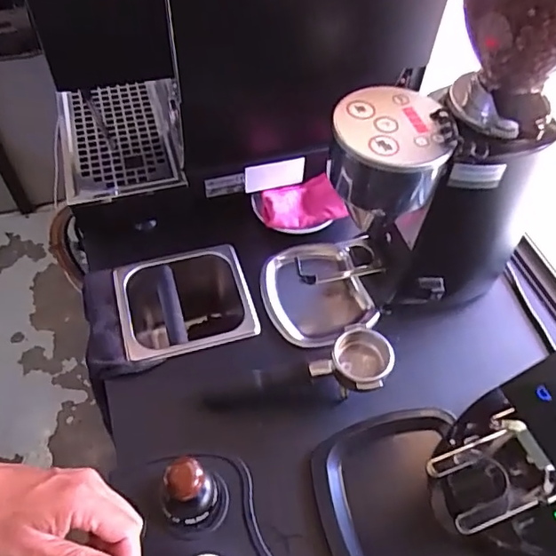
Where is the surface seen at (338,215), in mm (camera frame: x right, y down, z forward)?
(93, -96, 812)

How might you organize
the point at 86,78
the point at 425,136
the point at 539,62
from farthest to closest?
1. the point at 86,78
2. the point at 425,136
3. the point at 539,62

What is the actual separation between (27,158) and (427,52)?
1559 mm

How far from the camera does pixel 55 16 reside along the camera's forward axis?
20.19 inches

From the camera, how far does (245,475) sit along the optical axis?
0.60 metres

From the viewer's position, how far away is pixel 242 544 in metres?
0.56

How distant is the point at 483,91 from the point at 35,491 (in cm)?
52.6

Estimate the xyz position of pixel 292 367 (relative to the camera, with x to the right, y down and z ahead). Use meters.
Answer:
(0.018, 0.107, 0.638)

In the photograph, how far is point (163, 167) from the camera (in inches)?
30.08

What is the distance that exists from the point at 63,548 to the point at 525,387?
35.1 cm

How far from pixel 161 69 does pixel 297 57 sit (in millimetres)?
175

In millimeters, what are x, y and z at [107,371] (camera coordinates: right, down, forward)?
(-213, 117, 661)

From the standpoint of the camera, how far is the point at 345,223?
831 mm

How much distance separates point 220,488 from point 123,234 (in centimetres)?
41.2

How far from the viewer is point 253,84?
2.229 feet

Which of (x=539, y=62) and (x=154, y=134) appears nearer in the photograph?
(x=539, y=62)

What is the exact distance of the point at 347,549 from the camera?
0.56 m

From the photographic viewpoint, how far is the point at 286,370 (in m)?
0.64

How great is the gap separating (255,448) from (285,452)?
0.121ft

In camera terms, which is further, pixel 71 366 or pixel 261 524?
pixel 71 366

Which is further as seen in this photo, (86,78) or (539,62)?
(86,78)

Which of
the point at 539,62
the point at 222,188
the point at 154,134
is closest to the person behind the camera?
the point at 539,62

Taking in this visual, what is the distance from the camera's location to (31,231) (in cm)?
204.9
